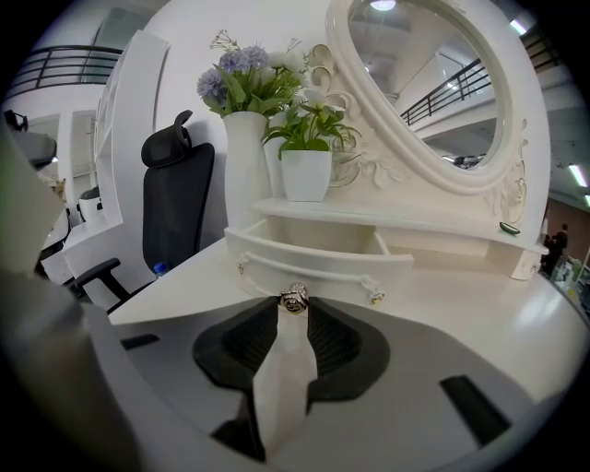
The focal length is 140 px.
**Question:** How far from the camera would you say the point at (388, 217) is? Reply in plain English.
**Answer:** 136 mm or so.

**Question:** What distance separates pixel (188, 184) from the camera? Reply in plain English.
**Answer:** 359 mm from the camera.

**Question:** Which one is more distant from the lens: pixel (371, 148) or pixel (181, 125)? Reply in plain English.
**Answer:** pixel (181, 125)

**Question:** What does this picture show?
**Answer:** It shows a wide, round view from a gripper holding a small shiny metallic object in front of a white dressing table with an open drawer, a mirror and potted plants.

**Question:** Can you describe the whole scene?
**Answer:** A gripper with black fingers reaches toward a white dressing table that has an open drawer, an ornate mirror, a leafy plant in a white pot and a tall white vase of flowers. A black office chair stands to the left, beside white shelving. The room behind is bright and white, with dark railings and ceiling lights.

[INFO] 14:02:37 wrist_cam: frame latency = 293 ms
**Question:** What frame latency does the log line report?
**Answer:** 293 ms

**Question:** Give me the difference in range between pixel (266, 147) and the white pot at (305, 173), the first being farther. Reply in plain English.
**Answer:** Around 45 mm, I think.

